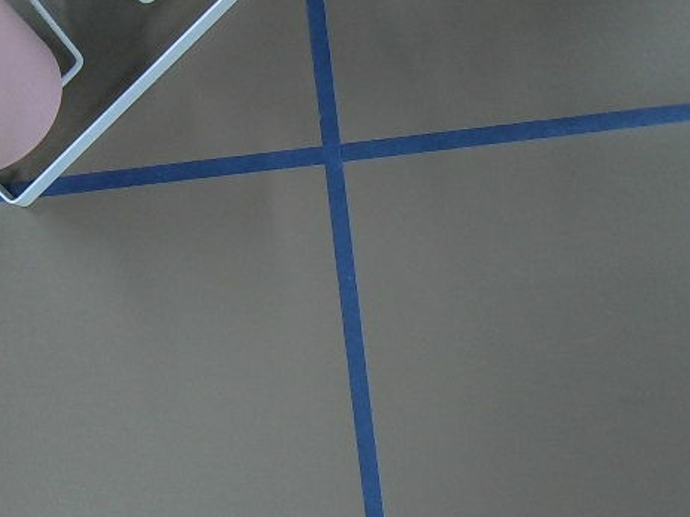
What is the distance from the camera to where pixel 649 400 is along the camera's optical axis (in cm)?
37.6

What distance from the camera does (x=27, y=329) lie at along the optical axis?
0.377m

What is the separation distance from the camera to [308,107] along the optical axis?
0.385 m

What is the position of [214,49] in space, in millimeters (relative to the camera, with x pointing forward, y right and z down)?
(386, -72, -115)

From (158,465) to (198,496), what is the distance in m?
0.028

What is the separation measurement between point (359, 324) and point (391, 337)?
19 millimetres

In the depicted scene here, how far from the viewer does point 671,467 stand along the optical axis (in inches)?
14.72

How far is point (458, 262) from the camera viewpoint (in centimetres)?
38.0

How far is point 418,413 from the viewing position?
0.375 metres

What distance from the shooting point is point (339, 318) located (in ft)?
1.241

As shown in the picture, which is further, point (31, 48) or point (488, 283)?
point (488, 283)

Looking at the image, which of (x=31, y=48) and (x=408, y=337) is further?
(x=408, y=337)

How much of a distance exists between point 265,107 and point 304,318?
0.387 ft

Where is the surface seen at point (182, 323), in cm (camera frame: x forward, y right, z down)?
(37.8, -9.0, 3.6)

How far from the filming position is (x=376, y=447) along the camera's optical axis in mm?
374

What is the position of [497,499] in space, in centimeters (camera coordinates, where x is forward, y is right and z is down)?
(37.3, 8.3, 13.2)

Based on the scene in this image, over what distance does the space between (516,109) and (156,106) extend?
0.647 feet

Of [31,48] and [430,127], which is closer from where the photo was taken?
[31,48]

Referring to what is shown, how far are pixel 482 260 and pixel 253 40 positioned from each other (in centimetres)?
17.4

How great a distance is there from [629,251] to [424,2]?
17.7 cm

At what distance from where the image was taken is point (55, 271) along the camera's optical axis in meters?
0.379
